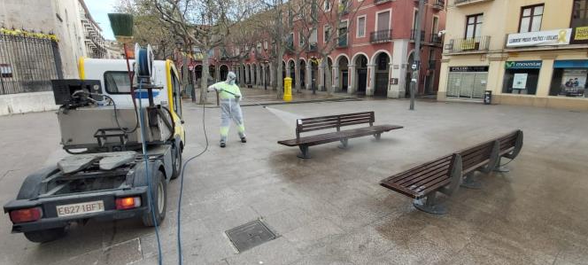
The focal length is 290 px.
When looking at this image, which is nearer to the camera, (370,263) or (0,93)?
(370,263)

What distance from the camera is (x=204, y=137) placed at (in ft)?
25.4

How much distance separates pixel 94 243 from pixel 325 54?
66.5 ft

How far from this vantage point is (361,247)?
2.81 metres

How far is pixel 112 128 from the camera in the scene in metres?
3.67

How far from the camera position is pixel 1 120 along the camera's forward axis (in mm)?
10407

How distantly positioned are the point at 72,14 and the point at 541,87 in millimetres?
36478

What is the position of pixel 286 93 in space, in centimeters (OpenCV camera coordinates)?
(-48, -261, 1923)

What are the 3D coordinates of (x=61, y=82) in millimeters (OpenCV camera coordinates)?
(-2703, -580, 3447)

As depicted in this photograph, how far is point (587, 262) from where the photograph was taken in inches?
99.1

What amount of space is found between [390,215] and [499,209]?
4.66ft

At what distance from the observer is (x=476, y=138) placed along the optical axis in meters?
7.60

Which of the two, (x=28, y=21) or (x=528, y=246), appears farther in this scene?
(x=28, y=21)

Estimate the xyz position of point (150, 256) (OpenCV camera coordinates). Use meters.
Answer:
(-1.32, 1.14, 2.73)

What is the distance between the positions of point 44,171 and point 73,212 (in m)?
0.65

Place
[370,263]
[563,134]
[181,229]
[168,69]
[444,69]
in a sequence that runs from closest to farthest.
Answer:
[370,263]
[181,229]
[168,69]
[563,134]
[444,69]

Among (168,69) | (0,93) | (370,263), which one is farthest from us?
(0,93)

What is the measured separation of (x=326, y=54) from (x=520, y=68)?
12150mm

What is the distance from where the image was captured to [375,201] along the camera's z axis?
3806 millimetres

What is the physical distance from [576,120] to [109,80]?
14932mm

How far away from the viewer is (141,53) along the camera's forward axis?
334 centimetres

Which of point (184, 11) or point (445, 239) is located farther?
point (184, 11)

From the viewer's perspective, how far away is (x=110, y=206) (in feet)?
8.76
